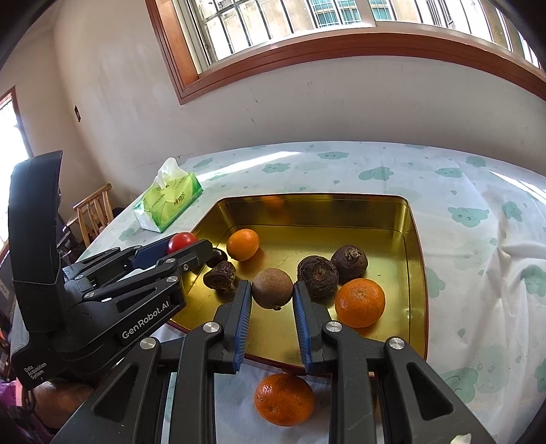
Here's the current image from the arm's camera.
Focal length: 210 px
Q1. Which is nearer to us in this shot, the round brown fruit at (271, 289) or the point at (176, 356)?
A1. point at (176, 356)

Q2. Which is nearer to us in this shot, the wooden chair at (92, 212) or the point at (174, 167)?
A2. point at (174, 167)

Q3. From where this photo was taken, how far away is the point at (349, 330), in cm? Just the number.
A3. 7.2

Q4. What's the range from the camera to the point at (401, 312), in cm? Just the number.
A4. 14.7

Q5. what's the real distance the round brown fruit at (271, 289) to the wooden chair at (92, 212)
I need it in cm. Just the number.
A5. 141.7

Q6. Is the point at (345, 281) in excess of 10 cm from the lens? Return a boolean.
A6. true

